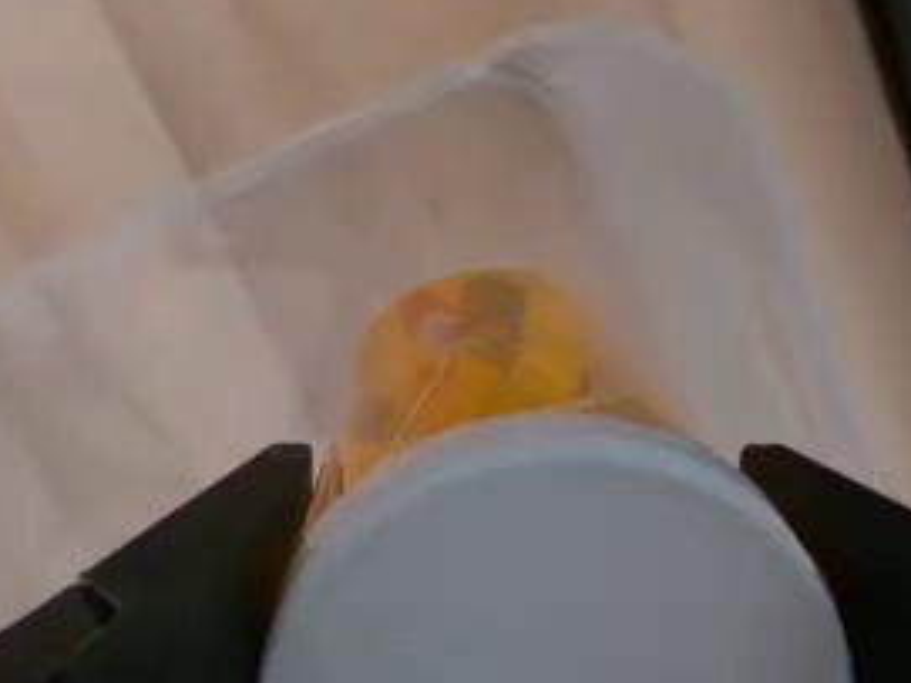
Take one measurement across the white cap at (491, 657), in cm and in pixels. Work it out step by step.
True size ≈ 4.3 cm
Endpoints: (267, 657), (845, 657)
Apparent size = 845 - 267 = 578 px
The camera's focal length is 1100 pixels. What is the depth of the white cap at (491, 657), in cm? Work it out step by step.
Depth = focal length · true size / apparent size = 1100 · 4.3 / 578 = 8.2 cm
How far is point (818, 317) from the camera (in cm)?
23.0
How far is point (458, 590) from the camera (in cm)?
8.1
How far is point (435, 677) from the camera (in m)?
0.082
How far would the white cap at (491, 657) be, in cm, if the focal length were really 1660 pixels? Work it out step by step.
Depth = focal length · true size / apparent size = 1660 · 4.3 / 578 = 12.3 cm
